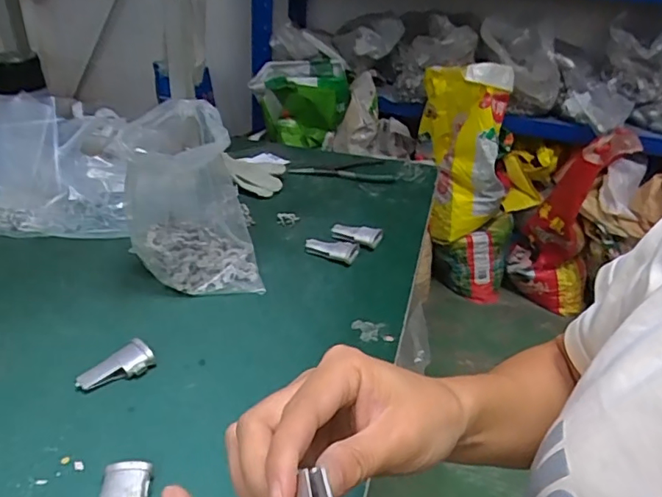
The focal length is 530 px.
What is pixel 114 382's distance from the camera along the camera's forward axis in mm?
473

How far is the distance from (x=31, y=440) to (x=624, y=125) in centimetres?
171.6

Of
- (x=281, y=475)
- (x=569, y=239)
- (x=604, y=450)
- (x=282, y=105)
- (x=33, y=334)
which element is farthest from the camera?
(x=282, y=105)

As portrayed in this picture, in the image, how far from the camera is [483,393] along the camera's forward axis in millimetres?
299

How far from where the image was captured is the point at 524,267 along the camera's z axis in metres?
1.74

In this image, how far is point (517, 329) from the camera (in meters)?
1.66

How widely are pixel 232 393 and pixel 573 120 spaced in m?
1.59

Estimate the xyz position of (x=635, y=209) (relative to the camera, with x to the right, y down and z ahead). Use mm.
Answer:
(942, -122, 1628)

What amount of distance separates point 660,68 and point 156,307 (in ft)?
5.98

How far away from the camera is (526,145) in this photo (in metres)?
1.79

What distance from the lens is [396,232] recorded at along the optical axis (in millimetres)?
711

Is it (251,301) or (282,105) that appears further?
(282,105)

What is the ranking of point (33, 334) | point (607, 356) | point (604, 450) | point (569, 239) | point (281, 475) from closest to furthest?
point (281, 475) → point (604, 450) → point (607, 356) → point (33, 334) → point (569, 239)

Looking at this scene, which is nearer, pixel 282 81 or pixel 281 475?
pixel 281 475

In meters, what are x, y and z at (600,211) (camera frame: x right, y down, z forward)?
(0.855, -0.118, 1.668)

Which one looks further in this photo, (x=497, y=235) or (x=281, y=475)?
(x=497, y=235)

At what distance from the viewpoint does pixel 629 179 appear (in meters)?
1.71

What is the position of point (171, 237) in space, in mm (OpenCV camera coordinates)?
(-190, -14, 626)

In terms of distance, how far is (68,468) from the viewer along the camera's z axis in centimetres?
40.3

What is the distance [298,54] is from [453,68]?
634mm

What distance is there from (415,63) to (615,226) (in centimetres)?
82.9

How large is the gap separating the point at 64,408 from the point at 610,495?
1.368 ft

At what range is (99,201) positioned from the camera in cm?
72.6
